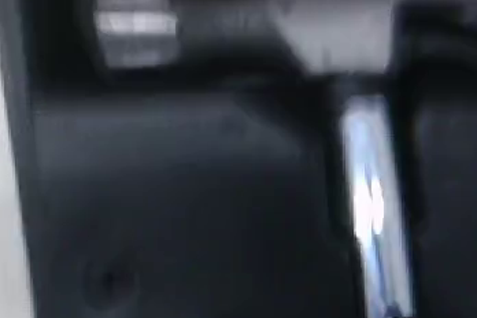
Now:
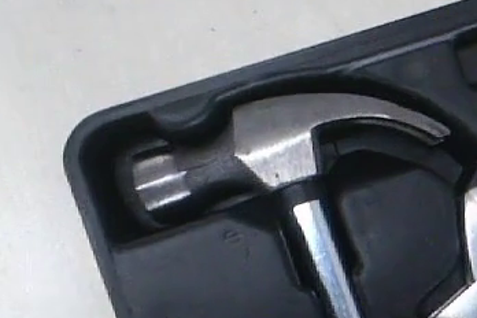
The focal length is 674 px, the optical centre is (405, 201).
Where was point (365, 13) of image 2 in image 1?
out of view
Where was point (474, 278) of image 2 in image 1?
out of view
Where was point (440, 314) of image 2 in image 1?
out of view
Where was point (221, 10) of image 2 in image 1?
out of view
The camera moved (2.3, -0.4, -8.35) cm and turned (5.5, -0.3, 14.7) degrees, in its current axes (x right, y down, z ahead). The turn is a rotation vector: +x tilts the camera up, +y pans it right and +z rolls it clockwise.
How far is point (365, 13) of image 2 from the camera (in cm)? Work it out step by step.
In image 1: out of view, so can't triangulate
Estimated depth ≈ 24.7 cm
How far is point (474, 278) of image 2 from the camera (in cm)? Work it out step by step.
In image 1: out of view, so can't triangulate
Estimated depth ≈ 22.6 cm
